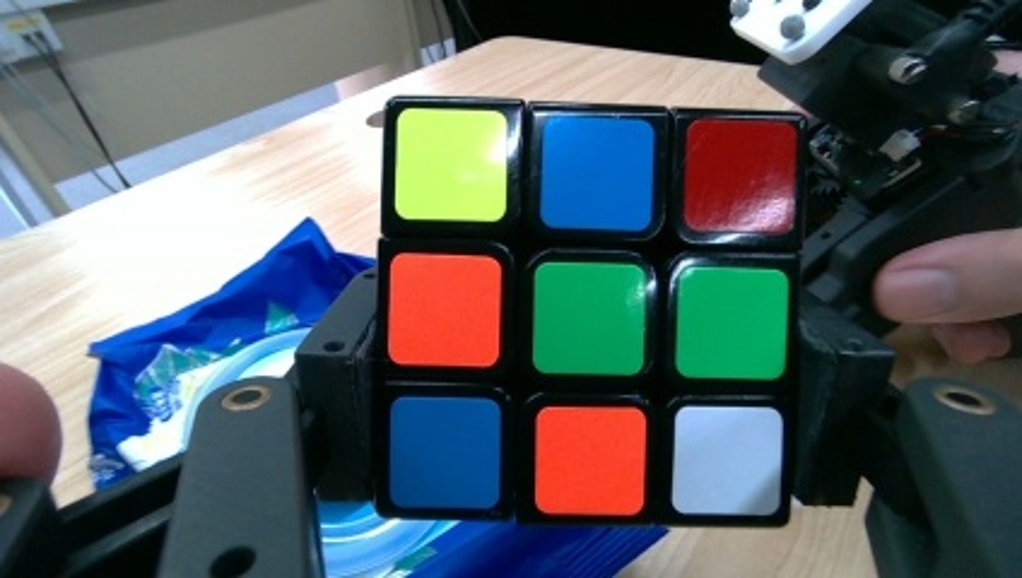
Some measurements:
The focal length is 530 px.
To fit around the scrambled cube located at (591, 304), the fingers should spread 60 mm.
